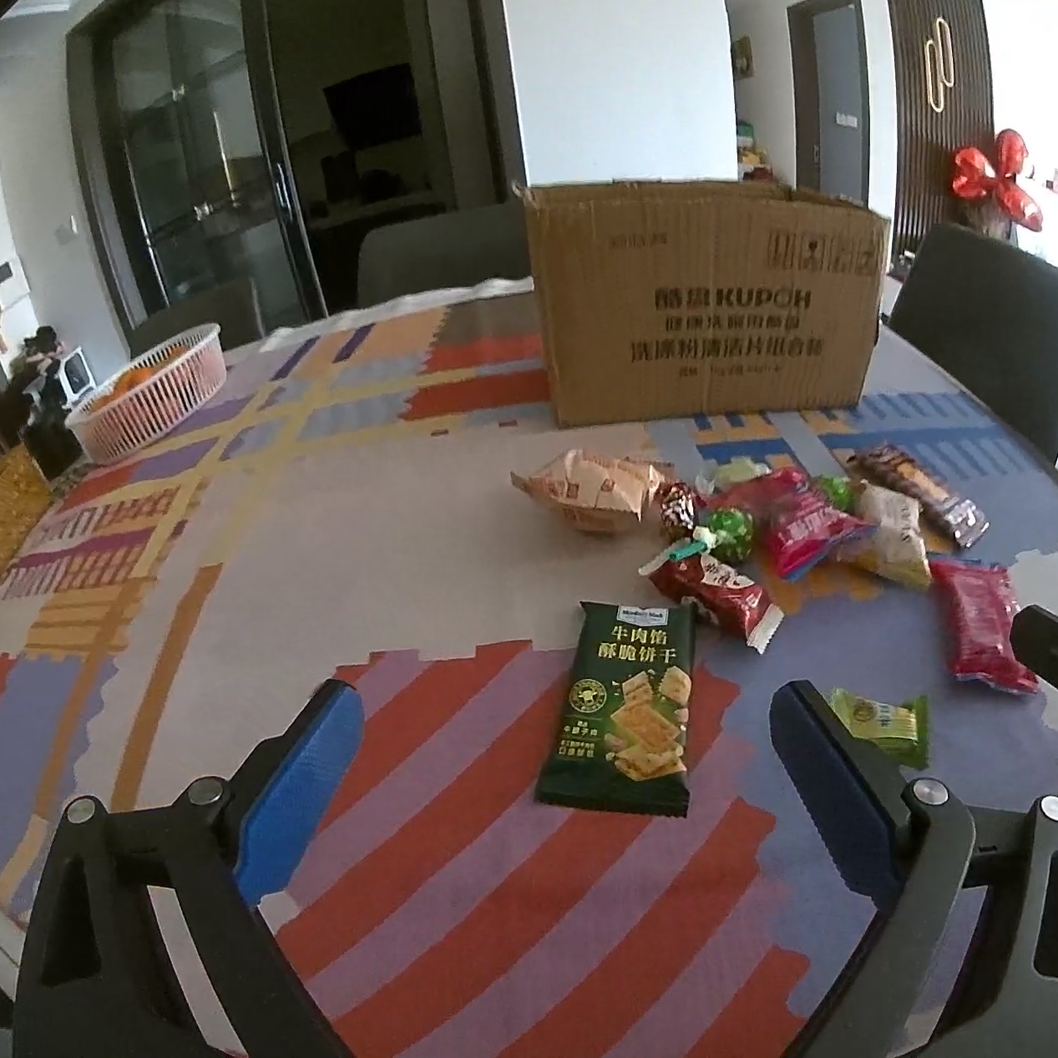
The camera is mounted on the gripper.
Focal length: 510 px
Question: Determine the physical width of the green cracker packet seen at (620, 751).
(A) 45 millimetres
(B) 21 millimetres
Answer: (A)

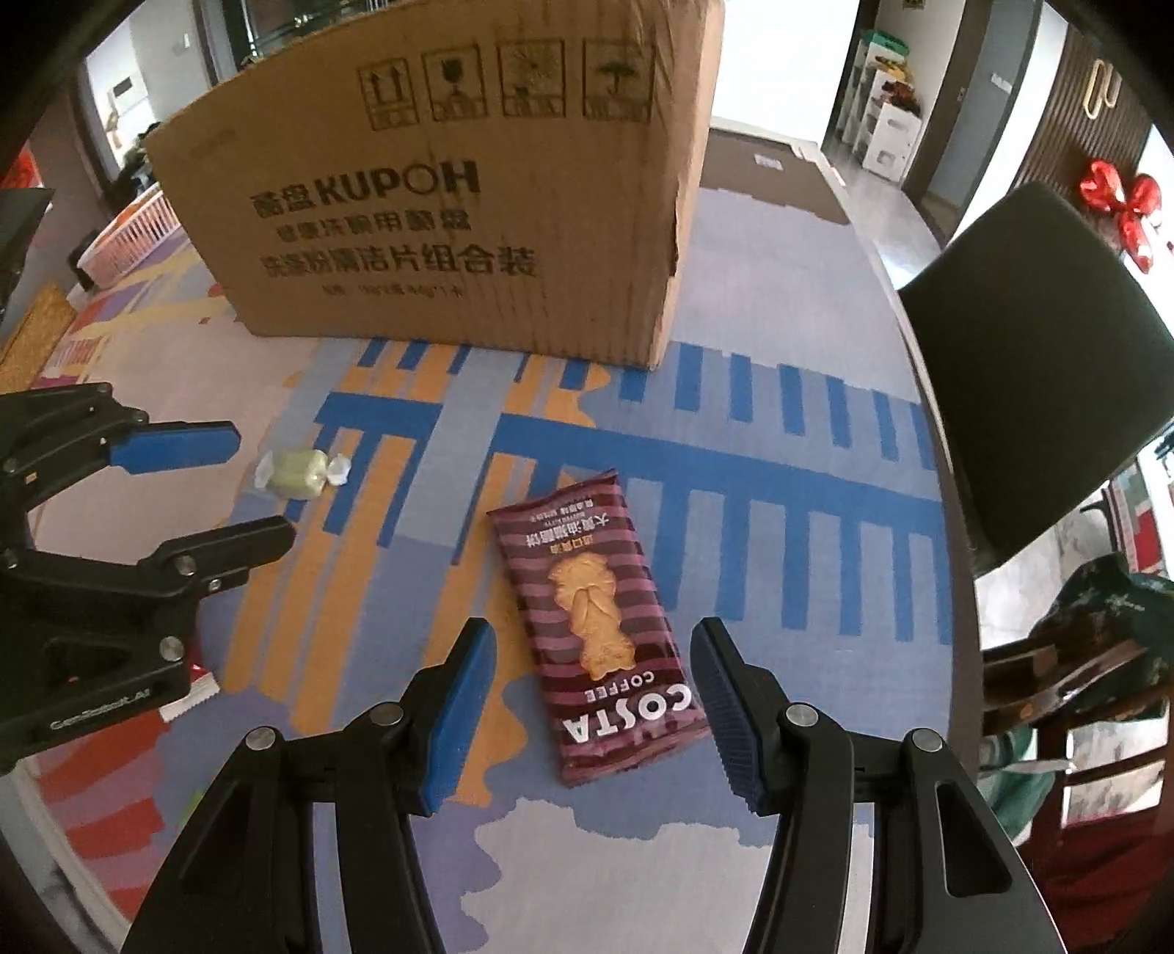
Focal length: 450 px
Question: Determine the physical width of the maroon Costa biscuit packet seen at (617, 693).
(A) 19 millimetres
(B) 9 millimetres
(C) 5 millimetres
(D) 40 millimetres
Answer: (D)

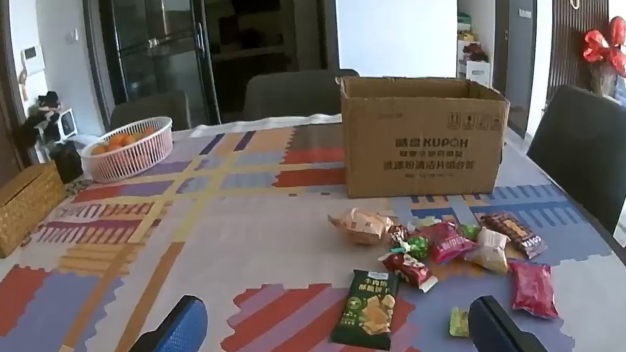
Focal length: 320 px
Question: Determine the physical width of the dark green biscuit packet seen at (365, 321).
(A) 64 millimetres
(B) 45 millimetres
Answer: (B)

